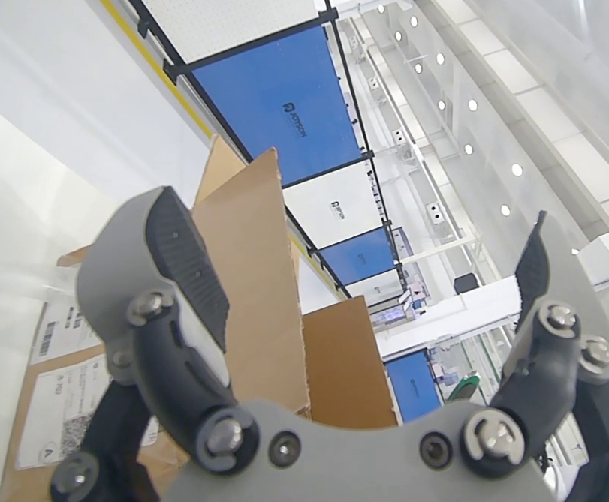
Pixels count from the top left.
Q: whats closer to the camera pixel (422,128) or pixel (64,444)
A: pixel (64,444)
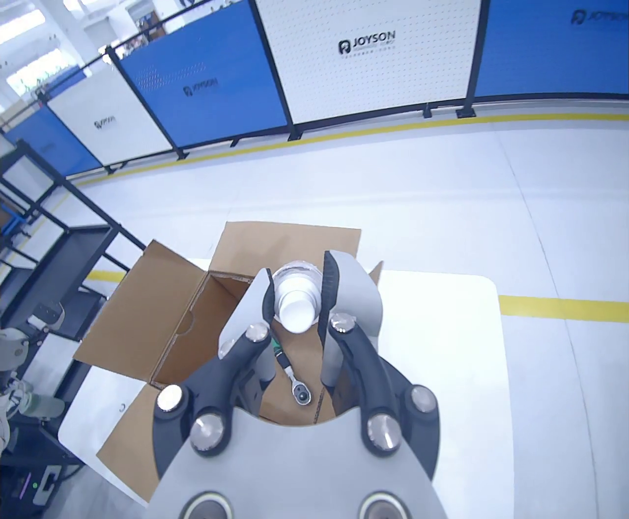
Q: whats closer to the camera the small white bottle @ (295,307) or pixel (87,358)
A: small white bottle @ (295,307)
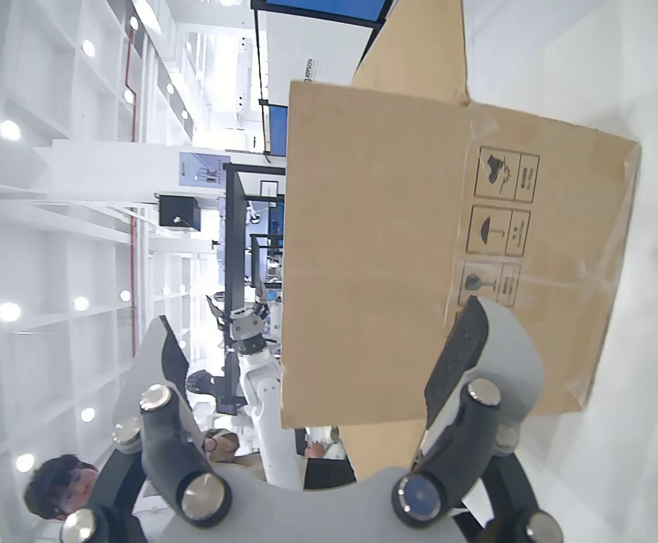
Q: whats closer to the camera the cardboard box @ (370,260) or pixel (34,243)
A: cardboard box @ (370,260)
